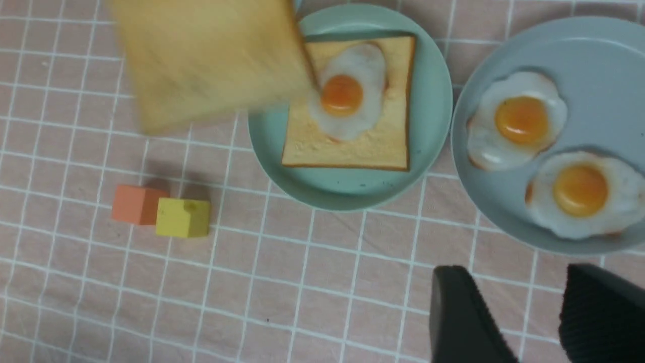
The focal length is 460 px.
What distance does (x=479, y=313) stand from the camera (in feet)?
0.289

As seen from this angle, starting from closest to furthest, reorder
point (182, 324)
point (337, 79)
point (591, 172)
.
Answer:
point (591, 172) < point (337, 79) < point (182, 324)

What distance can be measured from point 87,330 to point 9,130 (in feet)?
0.836

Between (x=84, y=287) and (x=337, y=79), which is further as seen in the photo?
(x=84, y=287)

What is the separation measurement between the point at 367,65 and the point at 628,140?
0.215 m

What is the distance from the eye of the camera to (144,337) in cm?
46.3

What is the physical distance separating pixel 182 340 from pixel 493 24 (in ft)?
1.348

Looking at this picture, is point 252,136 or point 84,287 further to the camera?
point 84,287

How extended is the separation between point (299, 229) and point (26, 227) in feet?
1.070

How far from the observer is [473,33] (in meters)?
0.397

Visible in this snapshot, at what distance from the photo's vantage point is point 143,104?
11.57 inches

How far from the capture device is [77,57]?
51.5 cm

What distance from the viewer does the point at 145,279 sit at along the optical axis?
469mm

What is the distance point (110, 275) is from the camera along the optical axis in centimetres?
48.1

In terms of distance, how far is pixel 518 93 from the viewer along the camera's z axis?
14.73 inches

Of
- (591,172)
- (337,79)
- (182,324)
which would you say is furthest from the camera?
(182,324)

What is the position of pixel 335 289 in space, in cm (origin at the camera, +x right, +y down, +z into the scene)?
(0.3, 9.0, 41.3)

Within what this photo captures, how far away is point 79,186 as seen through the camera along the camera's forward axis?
1.644 feet

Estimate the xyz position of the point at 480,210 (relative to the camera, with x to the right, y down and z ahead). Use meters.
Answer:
(0.118, 0.017, 0.364)

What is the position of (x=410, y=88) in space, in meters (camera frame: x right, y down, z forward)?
(0.067, -0.087, 0.395)

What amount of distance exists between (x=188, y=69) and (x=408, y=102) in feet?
0.618

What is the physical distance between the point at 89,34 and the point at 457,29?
0.398 metres

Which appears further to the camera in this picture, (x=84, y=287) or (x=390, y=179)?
(x=84, y=287)
